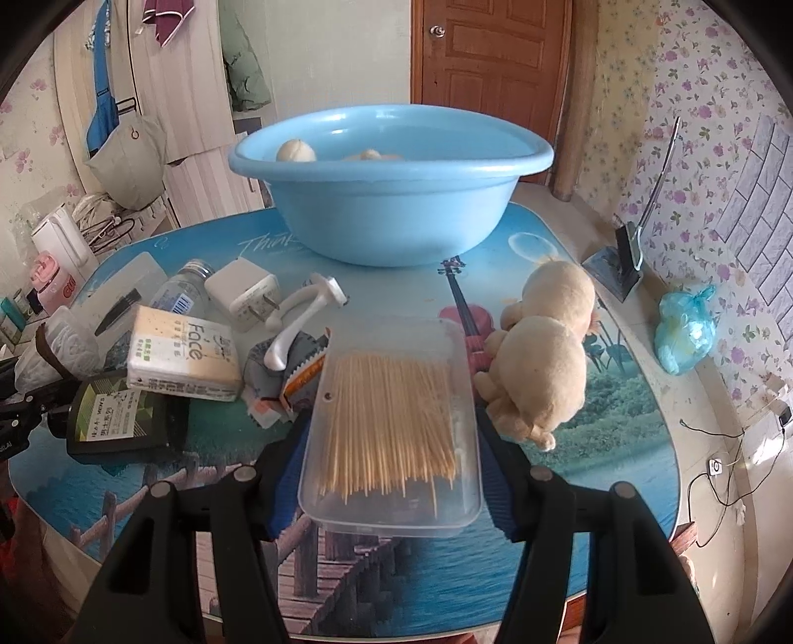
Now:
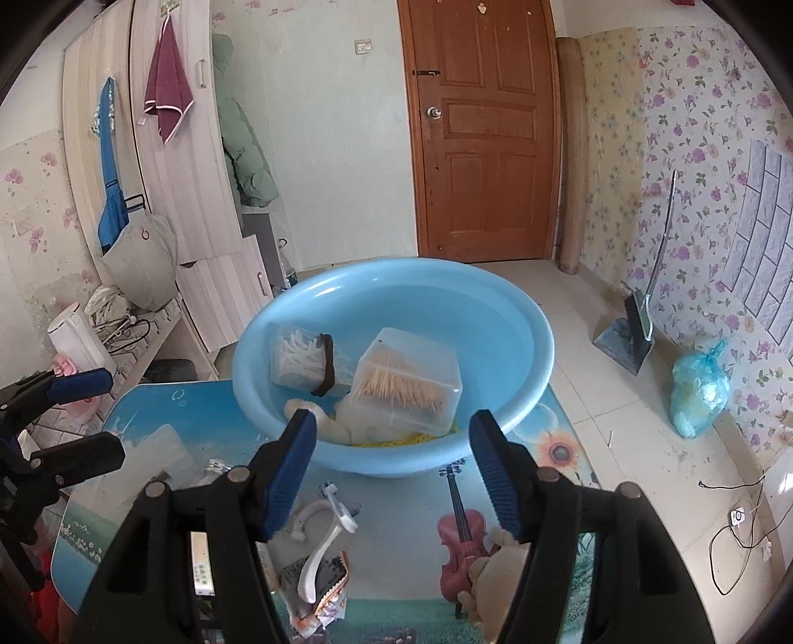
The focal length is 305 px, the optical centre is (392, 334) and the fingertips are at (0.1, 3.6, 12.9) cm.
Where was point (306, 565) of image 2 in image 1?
[278, 335]
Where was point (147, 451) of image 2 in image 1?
[121, 276]
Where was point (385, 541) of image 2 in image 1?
[377, 313]
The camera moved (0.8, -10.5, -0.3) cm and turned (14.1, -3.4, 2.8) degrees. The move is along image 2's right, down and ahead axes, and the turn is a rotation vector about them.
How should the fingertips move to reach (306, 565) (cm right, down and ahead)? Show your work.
In image 1: (278, 335)
Lens distortion: too large to triangulate
Depth by eye ≈ 14.2 cm
Right of the camera ≈ -5.3 cm
Down from the camera ≈ 14.2 cm
From the fingertips = (right, down, depth) − fingertips = (-5.3, 14.2, 14.2) − (0.1, 3.6, 12.9) = (-5.4, 10.6, 1.3) cm
If I closed now, would that point be between the fingertips? no
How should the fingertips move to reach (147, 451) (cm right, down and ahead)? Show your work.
In image 1: (121, 276)
Lens distortion: too large to triangulate
Depth by eye ≈ 21.0 cm
Right of the camera ≈ -24.0 cm
Down from the camera ≈ 11.5 cm
From the fingertips = (right, down, depth) − fingertips = (-24.0, 11.5, 21.0) − (0.1, 3.6, 12.9) = (-24.1, 7.9, 8.1) cm
If I closed now, would that point be between the fingertips? no
